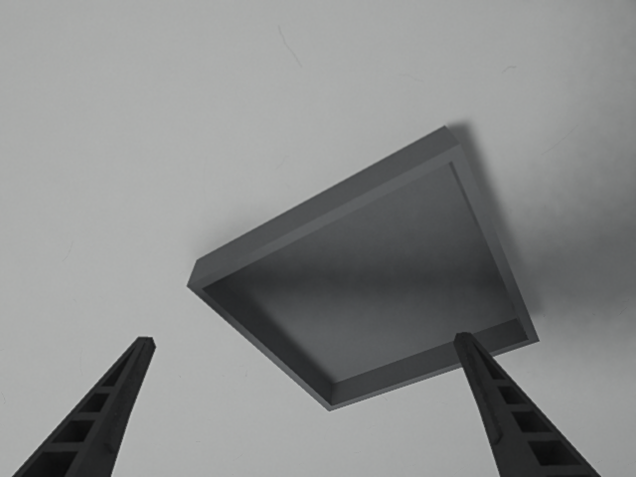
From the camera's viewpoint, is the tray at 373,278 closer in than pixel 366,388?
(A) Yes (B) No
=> A
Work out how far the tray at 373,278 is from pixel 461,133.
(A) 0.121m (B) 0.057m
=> B
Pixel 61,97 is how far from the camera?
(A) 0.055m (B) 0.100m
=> B
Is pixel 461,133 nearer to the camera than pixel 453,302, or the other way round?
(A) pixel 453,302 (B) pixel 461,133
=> B
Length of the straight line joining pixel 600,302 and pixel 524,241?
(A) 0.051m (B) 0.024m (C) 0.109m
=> A
